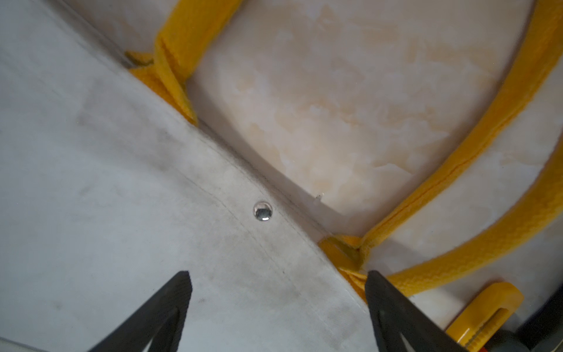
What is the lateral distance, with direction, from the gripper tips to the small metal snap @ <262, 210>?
0.4 inches to the left, approximately.

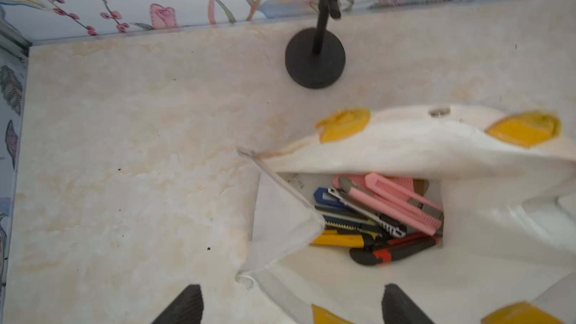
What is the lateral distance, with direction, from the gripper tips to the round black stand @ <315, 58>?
1.5 inches to the right, approximately.

